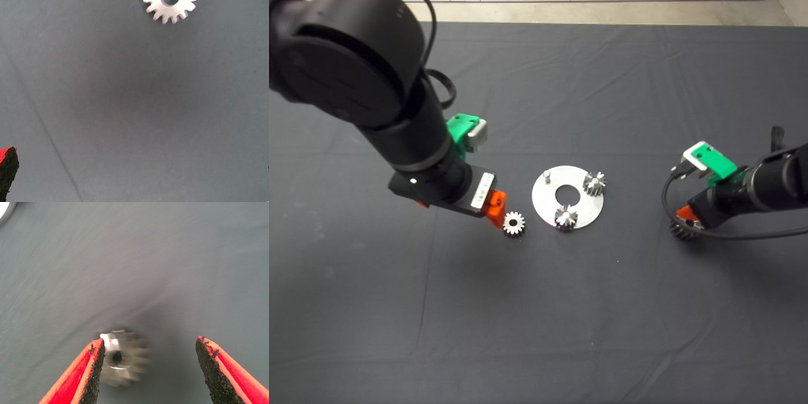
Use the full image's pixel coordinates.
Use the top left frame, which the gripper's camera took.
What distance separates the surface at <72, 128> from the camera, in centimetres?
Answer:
27 cm.
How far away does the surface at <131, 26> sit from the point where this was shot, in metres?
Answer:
0.23 m.
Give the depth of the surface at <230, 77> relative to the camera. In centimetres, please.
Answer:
27 cm.
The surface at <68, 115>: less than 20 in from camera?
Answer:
Yes.
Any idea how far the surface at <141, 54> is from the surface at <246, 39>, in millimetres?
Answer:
104 mm.
